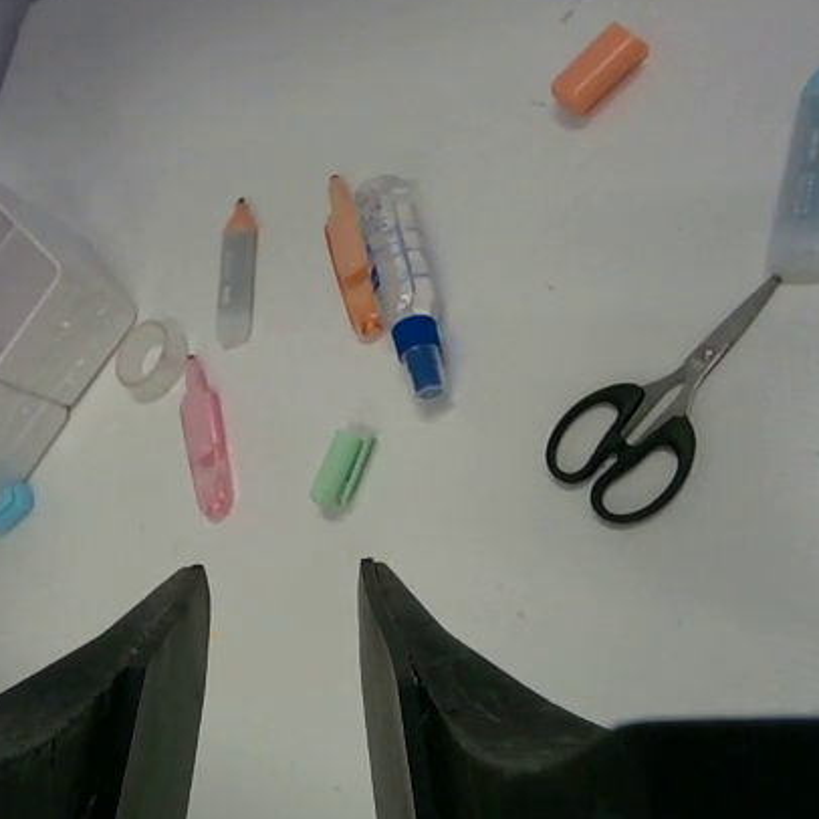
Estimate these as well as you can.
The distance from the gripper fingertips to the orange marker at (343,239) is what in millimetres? 338 mm away.
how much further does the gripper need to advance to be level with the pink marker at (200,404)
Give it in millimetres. About 269 mm, forward only.
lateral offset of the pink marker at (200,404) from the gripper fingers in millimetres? 61 mm to the left to line up with the pink marker at (200,404).
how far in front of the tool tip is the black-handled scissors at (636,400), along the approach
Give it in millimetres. Approximately 156 mm.
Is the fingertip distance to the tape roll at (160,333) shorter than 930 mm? yes
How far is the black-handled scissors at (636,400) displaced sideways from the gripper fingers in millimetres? It's 142 mm to the right.
